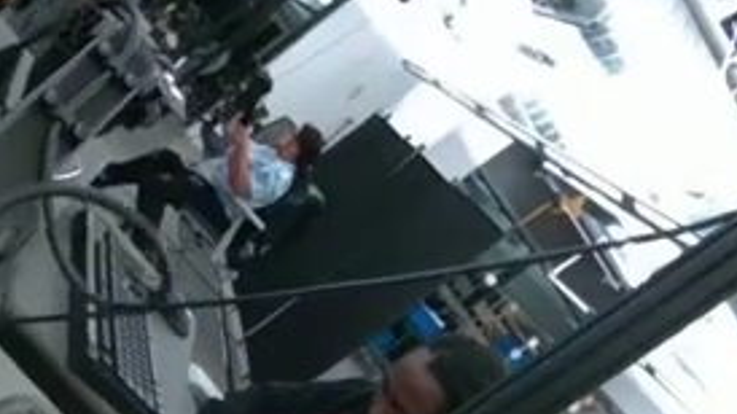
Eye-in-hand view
Report the depth value at pixel (x=652, y=313).
a. 3.1 ft
b. 2.1 ft
=> b
From this vantage point, how far off is pixel (x=541, y=49)?
a. 9.9 ft
b. 31.0 ft
c. 54.9 ft
d. 17.5 ft
=> d
How long would a straight line from pixel (x=364, y=116) to pixel (x=719, y=119) be?
a. 6.1 ft
b. 11.6 ft
=> a
Where along the depth axis is pixel (x=649, y=162), counting from the camera?
a. 16.6 ft
b. 24.3 ft
=> a
Is pixel (x=125, y=401) in excess of 1 ft from the lens?
a. No
b. Yes
=> b
How far away from the viewer does pixel (x=14, y=321) sit?
a. 6.7 ft
b. 4.6 ft
c. 3.1 ft
d. 9.9 ft
=> c
